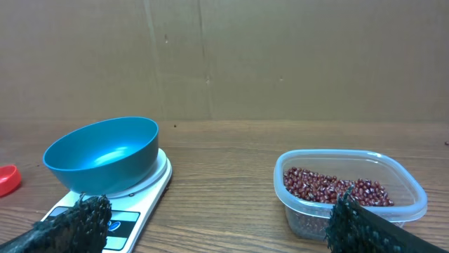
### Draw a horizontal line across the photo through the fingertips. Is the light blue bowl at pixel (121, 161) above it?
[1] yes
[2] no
[1]

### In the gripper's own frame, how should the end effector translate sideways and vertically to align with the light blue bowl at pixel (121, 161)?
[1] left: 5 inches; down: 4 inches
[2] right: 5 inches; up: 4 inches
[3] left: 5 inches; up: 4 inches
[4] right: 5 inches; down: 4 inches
[1]

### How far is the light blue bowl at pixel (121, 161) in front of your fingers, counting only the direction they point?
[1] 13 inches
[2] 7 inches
[2]

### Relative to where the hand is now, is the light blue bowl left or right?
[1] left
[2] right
[1]

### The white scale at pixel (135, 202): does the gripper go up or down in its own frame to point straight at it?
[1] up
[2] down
[2]

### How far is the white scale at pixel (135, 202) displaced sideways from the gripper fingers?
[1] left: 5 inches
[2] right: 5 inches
[1]

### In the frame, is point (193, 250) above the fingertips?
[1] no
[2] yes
[1]

